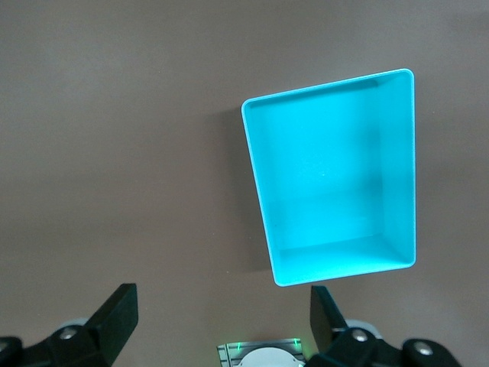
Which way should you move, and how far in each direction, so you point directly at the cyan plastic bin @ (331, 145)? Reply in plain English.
Aiming the tool tip at the cyan plastic bin without moving forward requires 0.17 metres right and 0.09 metres up.
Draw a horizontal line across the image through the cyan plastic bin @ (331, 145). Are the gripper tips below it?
Yes.
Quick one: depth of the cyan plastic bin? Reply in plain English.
From the lens, the cyan plastic bin is about 0.53 metres away.
